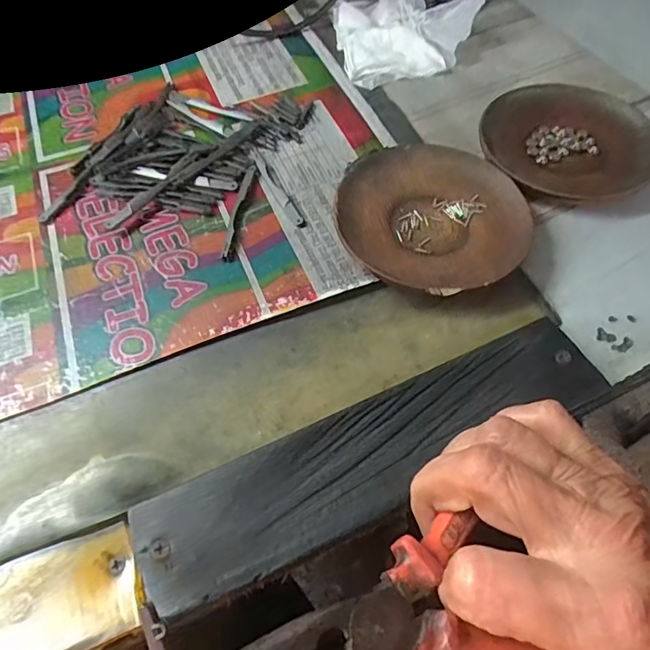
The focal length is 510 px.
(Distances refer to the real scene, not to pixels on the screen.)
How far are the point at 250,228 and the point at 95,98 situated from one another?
191mm

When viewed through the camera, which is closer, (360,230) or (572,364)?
(572,364)

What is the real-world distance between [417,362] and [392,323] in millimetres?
27

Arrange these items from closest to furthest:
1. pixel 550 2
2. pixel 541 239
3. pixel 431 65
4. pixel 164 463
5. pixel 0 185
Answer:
pixel 164 463
pixel 541 239
pixel 0 185
pixel 431 65
pixel 550 2

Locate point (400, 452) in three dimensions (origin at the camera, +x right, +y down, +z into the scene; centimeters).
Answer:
(3.5, 5.9, 23.5)

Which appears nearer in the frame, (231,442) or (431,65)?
(231,442)

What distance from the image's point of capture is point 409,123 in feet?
1.223

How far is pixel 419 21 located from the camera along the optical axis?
0.415 m

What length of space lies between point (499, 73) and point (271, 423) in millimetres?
330

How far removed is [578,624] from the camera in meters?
0.138

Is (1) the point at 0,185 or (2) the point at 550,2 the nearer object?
(1) the point at 0,185

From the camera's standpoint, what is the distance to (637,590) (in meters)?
0.139

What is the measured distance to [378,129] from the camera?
36.7cm

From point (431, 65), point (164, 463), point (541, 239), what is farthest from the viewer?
point (431, 65)

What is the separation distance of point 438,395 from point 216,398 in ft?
0.365

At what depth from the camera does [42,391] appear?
0.267m

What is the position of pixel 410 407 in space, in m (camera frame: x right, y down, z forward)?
(0.041, 0.040, 0.245)

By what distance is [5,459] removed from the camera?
0.249 m

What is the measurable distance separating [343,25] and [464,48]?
0.105 m

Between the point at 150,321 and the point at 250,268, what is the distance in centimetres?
6.4

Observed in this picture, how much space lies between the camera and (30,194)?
0.347 meters

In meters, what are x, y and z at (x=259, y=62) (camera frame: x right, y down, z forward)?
(-0.054, -0.216, 0.418)

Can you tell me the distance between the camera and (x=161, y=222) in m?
0.328
